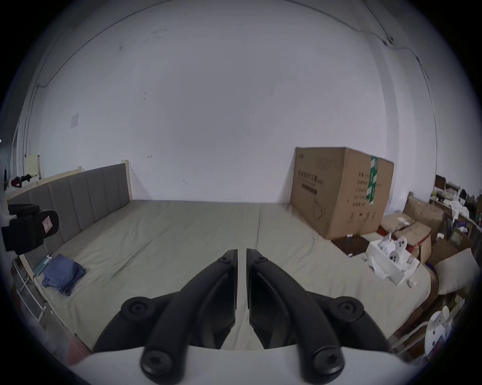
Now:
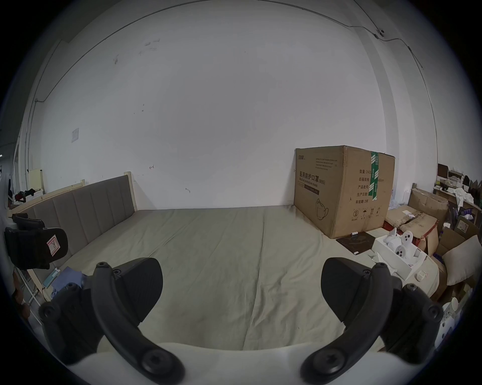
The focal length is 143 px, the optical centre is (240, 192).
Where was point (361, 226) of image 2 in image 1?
[356, 229]
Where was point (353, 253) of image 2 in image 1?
[347, 254]
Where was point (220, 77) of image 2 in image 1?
[226, 71]
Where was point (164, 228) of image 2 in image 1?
[159, 219]
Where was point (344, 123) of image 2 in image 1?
[346, 126]
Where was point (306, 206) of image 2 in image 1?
[303, 205]
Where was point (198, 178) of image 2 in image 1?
[196, 170]
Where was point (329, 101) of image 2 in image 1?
[333, 104]
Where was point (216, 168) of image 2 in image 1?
[215, 161]
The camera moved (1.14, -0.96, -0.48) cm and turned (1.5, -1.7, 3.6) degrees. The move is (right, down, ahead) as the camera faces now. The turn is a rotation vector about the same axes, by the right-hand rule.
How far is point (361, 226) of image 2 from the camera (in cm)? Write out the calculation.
Match in image 1: (356, 229)
Lens distortion: too large to triangulate
Depth ≈ 64.2 cm
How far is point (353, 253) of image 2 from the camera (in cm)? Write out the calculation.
Match in image 1: (347, 254)
Lens distortion: too large to triangulate
Depth ≈ 49.9 cm
